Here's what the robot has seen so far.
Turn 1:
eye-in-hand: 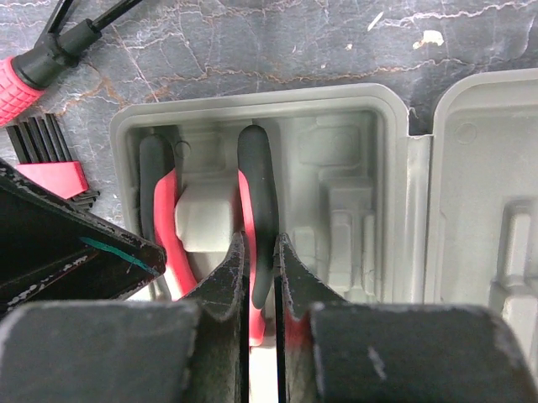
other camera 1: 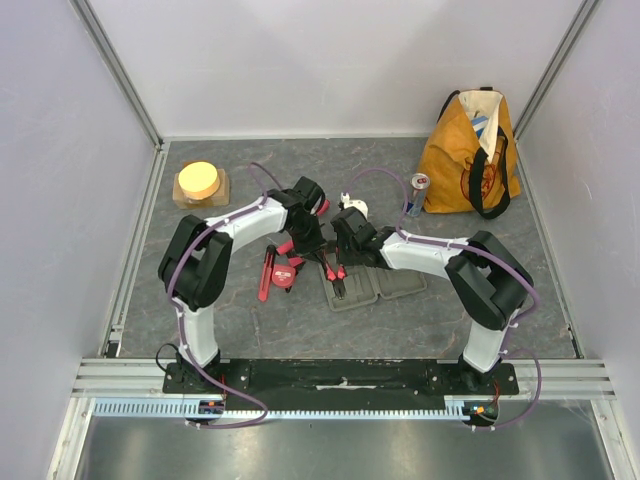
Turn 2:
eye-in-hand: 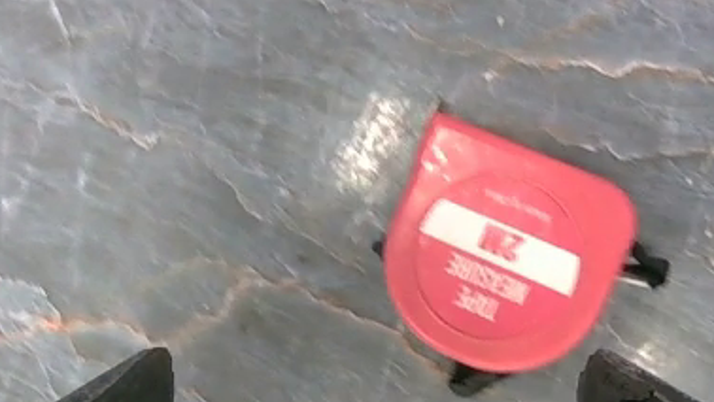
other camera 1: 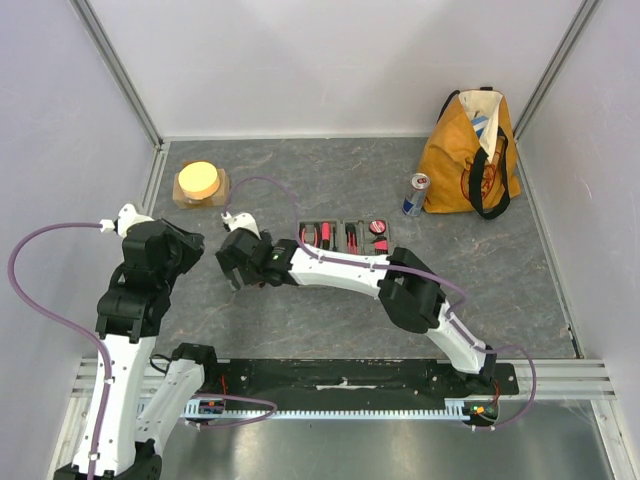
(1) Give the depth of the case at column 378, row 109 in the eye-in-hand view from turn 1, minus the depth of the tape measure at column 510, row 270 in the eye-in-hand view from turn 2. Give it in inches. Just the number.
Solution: -2.7
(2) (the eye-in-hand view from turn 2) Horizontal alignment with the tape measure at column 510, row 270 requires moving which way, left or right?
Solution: right
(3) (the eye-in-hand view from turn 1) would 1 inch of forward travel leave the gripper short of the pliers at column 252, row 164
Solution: No
